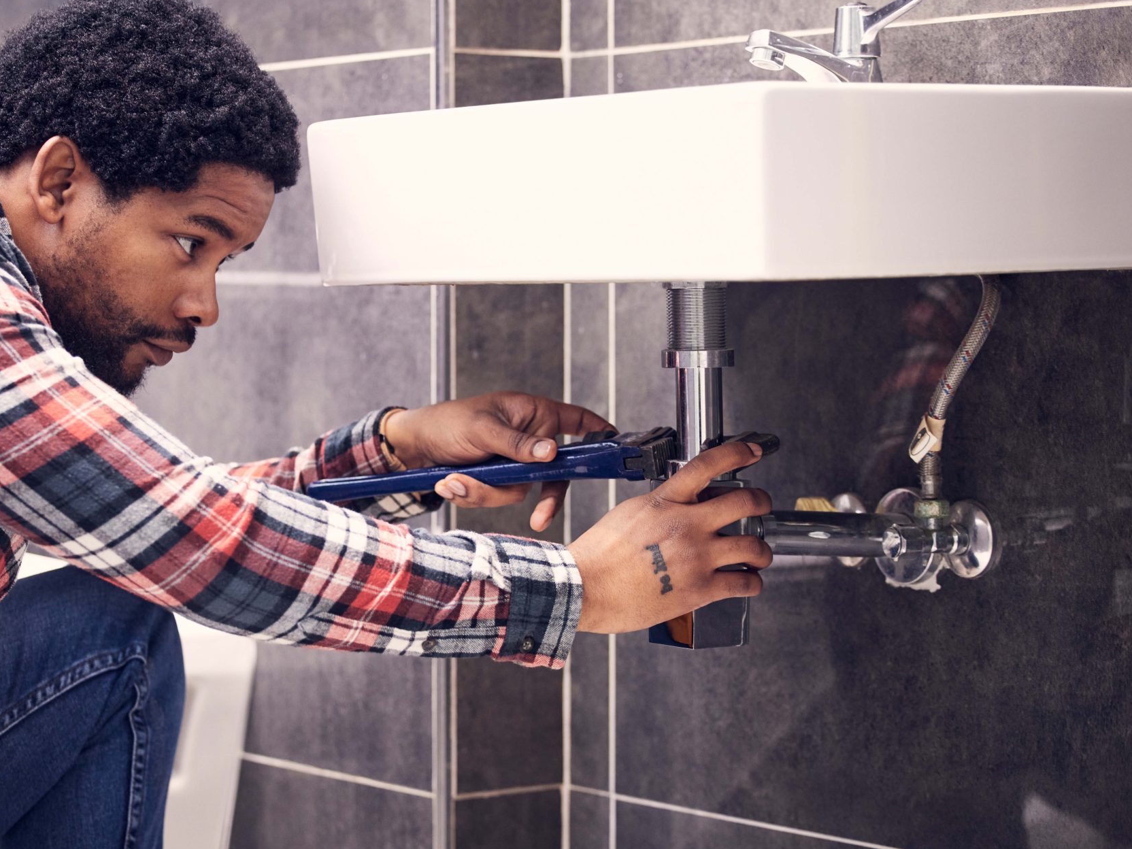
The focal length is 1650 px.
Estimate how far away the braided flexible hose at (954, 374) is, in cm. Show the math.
Edges: (991, 275), (922, 496)
Physical size ≈ 17.5 cm
Size in pixels = √((991 - 922)² + (496 - 275)²) = 232 px
Depth = focal length × physical size / size in pixels = 1650 × 17.5 / 232 = 124.5 cm
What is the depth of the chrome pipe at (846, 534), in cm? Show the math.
Edges: (760, 520), (912, 525)
Physical size ≈ 11.6 cm
Size in pixels = √((912 - 760)² + (525 - 520)²) = 152 px
Depth = focal length × physical size / size in pixels = 1650 × 11.6 / 152 = 125.9 cm
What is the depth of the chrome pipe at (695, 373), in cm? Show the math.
Edges: (693, 282), (693, 458)
Physical size ≈ 12.9 cm
Size in pixels = 458 - 282 = 176 px
Depth = focal length × physical size / size in pixels = 1650 × 12.9 / 176 = 120.9 cm
